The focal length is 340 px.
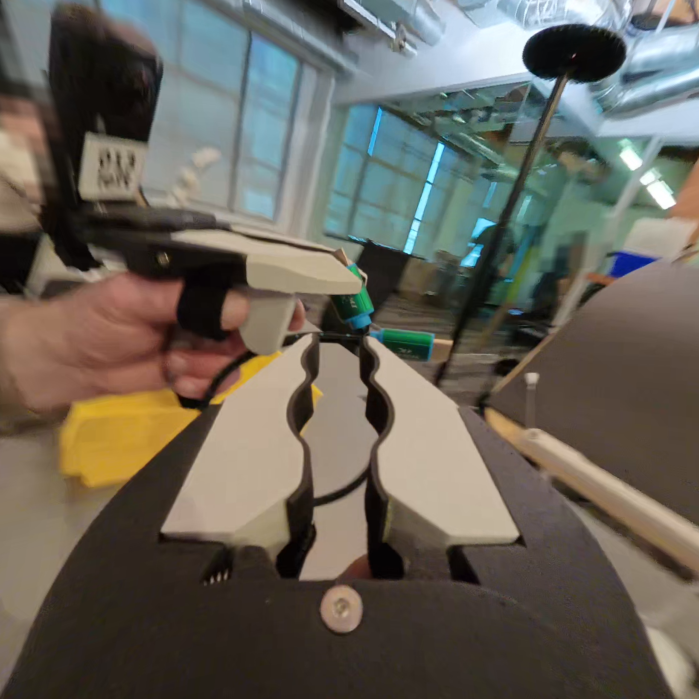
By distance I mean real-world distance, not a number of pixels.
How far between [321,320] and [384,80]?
3.818 metres

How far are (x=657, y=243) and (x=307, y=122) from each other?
4898 mm

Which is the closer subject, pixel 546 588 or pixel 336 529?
pixel 546 588

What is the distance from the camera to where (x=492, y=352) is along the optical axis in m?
4.690

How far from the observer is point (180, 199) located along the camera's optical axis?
2.060 m

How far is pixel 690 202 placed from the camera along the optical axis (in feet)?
6.917

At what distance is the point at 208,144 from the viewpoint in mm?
4550

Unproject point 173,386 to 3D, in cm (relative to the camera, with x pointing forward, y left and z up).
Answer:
(23.3, 12.2, -2.7)

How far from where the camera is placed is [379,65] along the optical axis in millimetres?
4148

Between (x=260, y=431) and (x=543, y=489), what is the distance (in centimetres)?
6.5

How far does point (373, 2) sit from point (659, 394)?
13.233ft

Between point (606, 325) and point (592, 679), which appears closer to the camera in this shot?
point (592, 679)

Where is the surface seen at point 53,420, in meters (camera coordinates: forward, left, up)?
(0.434, 0.390, -0.095)

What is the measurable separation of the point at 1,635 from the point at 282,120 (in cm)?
578.5

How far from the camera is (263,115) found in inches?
187.93

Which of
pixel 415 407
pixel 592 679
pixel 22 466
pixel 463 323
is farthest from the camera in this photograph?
pixel 463 323

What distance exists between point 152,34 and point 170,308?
5342mm

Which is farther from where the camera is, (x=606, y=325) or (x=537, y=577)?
(x=606, y=325)

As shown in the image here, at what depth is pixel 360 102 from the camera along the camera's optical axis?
4473mm

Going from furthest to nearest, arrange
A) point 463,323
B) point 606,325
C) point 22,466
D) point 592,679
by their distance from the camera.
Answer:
point 463,323, point 606,325, point 22,466, point 592,679

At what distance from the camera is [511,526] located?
64 millimetres

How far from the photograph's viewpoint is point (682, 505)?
0.991 feet

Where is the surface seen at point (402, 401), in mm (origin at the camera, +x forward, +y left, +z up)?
(97, -15, -15)
